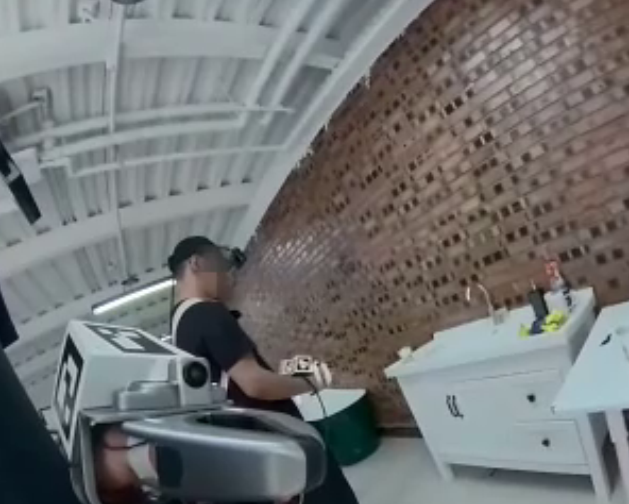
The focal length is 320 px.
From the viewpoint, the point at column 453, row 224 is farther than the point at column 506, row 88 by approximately 35 centimeters.
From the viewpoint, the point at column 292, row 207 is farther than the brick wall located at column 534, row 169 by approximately 173 centimeters.
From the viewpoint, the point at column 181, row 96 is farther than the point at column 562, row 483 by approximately 140 centimeters.
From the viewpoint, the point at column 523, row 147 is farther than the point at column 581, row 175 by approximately 20 centimeters.
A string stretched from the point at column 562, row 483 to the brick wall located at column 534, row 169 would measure 148 centimeters.
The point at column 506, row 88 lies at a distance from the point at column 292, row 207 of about 199 centimeters.
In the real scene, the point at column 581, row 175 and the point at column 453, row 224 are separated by 70 centimeters, point to point.
